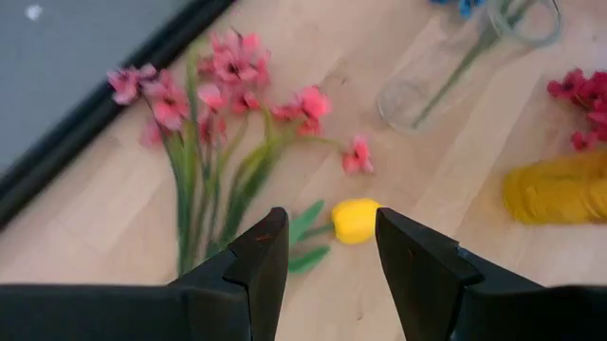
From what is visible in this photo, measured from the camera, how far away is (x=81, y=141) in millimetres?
231

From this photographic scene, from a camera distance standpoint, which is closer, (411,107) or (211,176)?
(211,176)

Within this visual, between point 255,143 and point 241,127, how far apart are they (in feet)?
0.062

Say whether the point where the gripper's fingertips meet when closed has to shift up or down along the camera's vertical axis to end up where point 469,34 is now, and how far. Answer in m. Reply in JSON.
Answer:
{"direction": "up", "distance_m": 0.109}

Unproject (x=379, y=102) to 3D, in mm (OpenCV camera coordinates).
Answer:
(72, -69, 298)

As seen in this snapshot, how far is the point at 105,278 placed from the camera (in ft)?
0.747

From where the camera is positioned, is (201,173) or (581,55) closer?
(201,173)

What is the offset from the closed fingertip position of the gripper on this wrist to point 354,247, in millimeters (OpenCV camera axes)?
(32, 46, 158)

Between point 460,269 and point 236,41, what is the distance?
0.268 m

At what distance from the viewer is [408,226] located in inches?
3.43

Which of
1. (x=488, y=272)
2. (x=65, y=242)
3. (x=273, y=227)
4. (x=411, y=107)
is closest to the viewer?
(x=488, y=272)

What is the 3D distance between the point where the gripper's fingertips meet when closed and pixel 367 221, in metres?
0.146

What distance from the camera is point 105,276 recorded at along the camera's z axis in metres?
0.228

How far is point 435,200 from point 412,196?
2.5 cm

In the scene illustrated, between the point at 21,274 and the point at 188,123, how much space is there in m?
0.160

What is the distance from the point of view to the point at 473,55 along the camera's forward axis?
0.196 metres

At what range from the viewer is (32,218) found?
22.6 centimetres

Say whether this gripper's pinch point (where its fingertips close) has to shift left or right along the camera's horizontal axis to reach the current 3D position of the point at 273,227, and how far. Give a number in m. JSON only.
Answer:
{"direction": "left", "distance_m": 0.019}

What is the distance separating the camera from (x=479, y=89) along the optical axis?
32.4 cm

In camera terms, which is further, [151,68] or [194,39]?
[194,39]

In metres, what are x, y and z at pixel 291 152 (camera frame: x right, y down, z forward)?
(-0.013, -0.019, 0.273)

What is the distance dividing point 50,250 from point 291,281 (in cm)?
18.2

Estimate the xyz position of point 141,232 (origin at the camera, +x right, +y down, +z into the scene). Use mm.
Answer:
(-128, 46, 238)

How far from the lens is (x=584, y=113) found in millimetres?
343

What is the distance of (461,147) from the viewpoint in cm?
30.6

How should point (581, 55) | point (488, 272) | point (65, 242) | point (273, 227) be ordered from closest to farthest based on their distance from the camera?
1. point (488, 272)
2. point (273, 227)
3. point (65, 242)
4. point (581, 55)

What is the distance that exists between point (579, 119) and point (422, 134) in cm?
19.7
